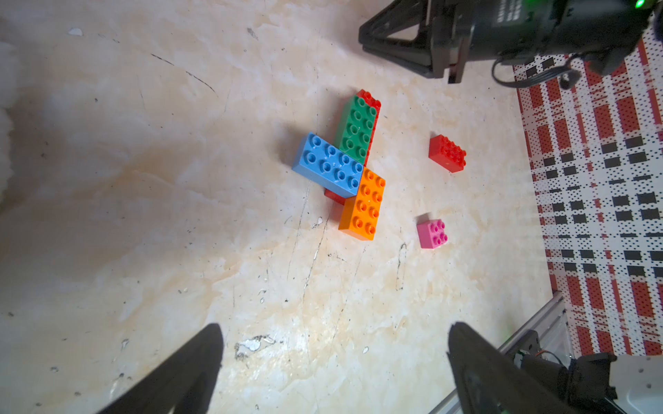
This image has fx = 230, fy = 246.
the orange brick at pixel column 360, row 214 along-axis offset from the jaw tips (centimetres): 13.5
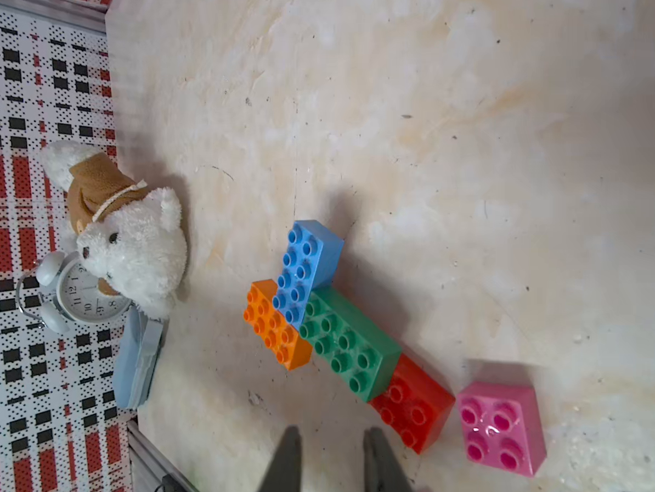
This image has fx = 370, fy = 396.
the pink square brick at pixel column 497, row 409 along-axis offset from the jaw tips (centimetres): 6.1
